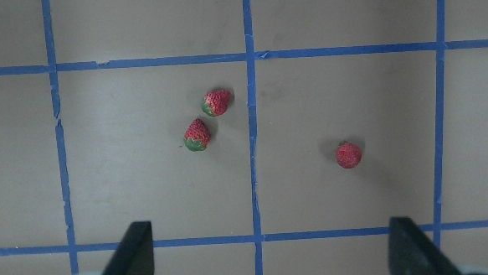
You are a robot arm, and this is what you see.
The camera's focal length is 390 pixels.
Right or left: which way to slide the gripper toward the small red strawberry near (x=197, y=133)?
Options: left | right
left

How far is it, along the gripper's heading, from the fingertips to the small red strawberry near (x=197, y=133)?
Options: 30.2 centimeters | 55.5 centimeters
30.2 centimeters

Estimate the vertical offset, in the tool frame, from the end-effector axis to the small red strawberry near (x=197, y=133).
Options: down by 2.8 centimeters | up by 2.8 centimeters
down by 2.8 centimeters

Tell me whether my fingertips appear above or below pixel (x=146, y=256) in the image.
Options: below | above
above

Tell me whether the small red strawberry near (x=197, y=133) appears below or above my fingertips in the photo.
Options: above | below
above

